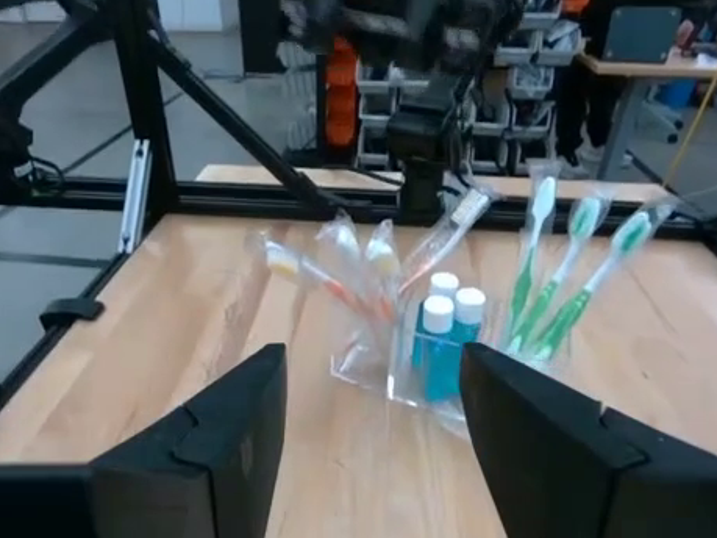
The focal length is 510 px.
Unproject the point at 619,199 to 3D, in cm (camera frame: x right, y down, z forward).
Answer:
(36.6, -9.8, 74.1)

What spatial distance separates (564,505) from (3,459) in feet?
1.39

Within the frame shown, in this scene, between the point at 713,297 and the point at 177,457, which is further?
the point at 713,297

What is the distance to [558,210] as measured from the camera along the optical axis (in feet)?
2.30

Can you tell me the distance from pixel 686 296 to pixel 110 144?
3.13 metres

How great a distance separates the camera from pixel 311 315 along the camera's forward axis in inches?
20.31

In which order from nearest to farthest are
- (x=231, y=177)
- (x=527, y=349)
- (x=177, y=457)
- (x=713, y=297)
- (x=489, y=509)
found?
(x=177, y=457), (x=489, y=509), (x=527, y=349), (x=713, y=297), (x=231, y=177)

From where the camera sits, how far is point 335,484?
1.163 ft

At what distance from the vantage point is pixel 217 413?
7.0cm

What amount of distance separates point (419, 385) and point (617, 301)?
0.26m

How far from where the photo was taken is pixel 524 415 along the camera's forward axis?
0.08 m

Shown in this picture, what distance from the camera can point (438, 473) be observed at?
36.6 centimetres

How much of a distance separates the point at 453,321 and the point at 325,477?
0.15 m

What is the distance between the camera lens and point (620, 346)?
19.34 inches

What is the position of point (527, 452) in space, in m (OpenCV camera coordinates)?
(0.026, 0.028, 0.080)

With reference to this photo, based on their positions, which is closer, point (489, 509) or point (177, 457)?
point (177, 457)

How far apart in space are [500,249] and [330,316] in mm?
247

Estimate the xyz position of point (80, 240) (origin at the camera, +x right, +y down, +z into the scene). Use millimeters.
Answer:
(-1236, -129, 2168)

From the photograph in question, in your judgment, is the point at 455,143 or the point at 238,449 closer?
the point at 238,449

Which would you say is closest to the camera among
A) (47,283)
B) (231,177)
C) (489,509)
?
(489,509)

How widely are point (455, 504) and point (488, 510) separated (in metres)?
0.02

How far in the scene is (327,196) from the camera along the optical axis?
68.2 cm

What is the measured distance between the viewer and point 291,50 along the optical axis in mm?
2460
